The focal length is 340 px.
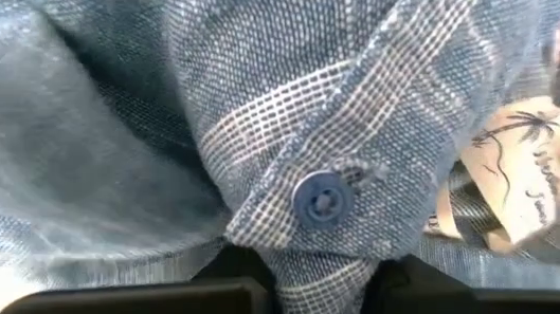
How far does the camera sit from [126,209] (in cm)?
9.0

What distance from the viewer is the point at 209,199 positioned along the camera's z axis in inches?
3.81

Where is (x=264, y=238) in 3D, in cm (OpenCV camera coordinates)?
(-0.3, 1.5, 6.4)

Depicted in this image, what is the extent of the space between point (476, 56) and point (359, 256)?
4.6 centimetres

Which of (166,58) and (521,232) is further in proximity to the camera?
(521,232)

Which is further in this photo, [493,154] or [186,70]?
[493,154]

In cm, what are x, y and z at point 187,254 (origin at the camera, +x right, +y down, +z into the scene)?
(-2.8, 2.9, 10.2)

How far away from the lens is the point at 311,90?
63 millimetres

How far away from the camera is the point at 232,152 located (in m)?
0.07

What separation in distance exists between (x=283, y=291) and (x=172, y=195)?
4.3 centimetres

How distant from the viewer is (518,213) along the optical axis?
0.11 metres

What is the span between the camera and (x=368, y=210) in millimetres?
67

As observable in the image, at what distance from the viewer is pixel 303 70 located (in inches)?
2.47

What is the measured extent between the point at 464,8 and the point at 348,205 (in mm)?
42

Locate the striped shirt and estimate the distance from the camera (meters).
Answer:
(312, 278), 0.066 meters

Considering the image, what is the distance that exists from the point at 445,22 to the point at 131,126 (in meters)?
0.07

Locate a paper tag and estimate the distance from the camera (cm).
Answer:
(511, 173), 10.9 cm

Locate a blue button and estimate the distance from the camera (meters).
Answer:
[321, 199], 0.064 meters

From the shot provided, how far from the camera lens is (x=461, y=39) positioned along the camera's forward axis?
0.07 meters

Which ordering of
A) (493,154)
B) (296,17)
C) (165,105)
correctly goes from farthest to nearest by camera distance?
(493,154) → (165,105) → (296,17)
